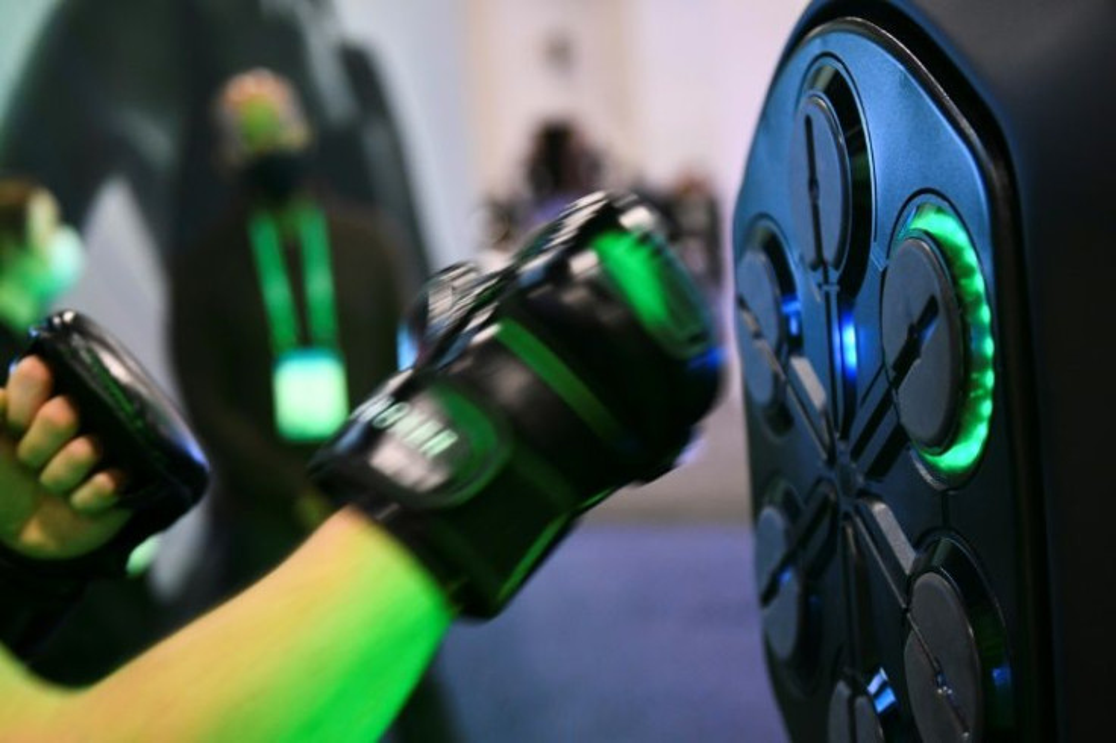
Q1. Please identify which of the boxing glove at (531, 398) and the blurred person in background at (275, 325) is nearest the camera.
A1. The boxing glove.

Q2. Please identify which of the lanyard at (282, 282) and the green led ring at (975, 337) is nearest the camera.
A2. The green led ring.

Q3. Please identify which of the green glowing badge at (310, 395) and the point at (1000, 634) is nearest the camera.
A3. The point at (1000, 634).

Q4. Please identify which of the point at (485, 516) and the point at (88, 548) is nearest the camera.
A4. The point at (485, 516).

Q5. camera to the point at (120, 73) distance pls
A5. ~3.19 metres.

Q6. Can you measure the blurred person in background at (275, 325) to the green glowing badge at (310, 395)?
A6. ~0.11 metres.

